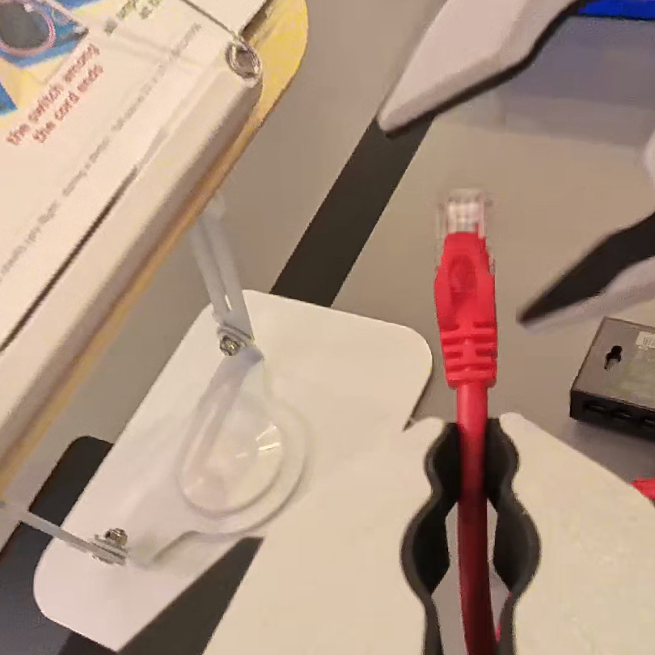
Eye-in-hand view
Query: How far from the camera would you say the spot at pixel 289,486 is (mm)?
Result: Somewhere near 355 millimetres.
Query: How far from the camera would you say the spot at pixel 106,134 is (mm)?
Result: Somewhere near 257 millimetres.
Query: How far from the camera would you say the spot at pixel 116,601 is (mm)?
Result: Somewhere near 357 millimetres.
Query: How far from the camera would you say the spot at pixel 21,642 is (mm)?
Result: Somewhere near 367 millimetres.
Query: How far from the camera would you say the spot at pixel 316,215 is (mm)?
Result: Somewhere near 488 millimetres.
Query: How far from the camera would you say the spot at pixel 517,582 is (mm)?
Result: Somewhere near 89 millimetres.
